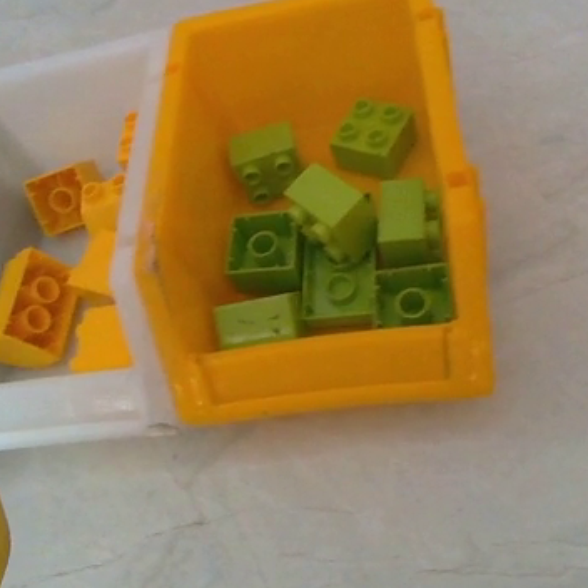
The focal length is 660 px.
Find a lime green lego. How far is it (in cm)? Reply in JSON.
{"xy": [375, 139], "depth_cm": 31.0}
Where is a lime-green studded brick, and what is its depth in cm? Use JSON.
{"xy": [334, 214], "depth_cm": 26.6}
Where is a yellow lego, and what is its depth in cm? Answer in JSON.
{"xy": [34, 304], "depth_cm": 31.1}
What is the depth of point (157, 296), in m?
0.235
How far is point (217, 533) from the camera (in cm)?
25.9
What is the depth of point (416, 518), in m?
0.243
